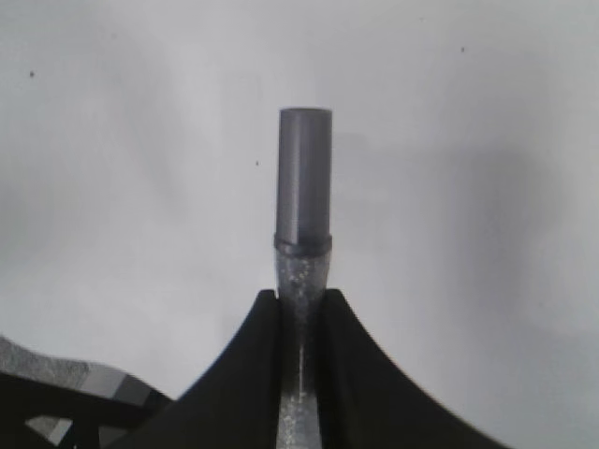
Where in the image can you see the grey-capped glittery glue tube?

x=304, y=187

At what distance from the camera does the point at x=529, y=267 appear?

Approx. 16.5 cm.

